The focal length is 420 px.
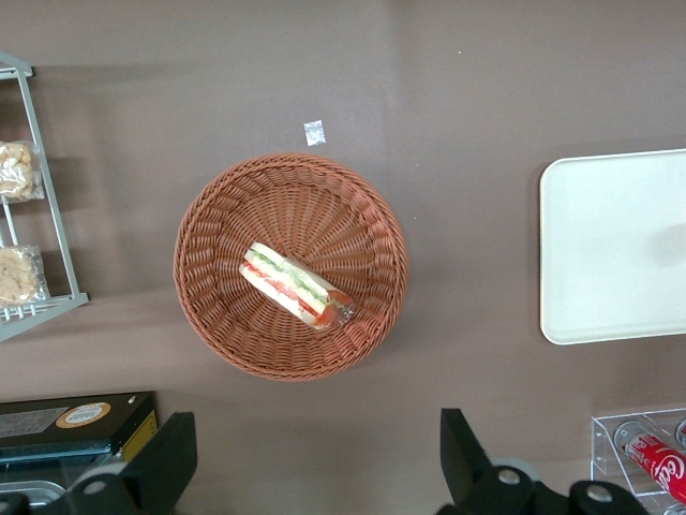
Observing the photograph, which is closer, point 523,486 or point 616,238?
point 523,486

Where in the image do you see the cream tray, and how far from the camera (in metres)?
[612,248], 0.582 metres

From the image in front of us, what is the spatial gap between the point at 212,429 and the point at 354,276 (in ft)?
1.04

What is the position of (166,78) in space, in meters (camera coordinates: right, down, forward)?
(-0.232, -0.239, 0.534)

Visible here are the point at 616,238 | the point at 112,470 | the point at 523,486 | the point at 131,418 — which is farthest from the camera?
the point at 616,238

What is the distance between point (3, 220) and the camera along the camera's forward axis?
1.801 ft

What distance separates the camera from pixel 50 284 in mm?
574

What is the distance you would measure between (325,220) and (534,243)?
0.29 meters

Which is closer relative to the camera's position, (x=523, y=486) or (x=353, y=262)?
(x=523, y=486)

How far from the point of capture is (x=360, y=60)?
53.6cm

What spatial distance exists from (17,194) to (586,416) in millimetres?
817

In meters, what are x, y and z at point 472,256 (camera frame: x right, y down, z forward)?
(0.176, -0.010, 0.583)

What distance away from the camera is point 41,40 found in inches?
20.57

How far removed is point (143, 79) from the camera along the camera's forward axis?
1.749 ft

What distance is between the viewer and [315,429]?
24.48 inches

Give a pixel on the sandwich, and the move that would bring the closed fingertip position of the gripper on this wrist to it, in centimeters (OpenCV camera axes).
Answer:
[295,287], offset (-4.7, -2.5, 32.2)

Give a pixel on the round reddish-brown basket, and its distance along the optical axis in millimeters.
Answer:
[299,199], 551 millimeters

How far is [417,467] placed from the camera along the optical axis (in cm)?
63.6

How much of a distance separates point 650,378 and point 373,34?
24.96 inches

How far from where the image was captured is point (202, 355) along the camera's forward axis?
598 millimetres
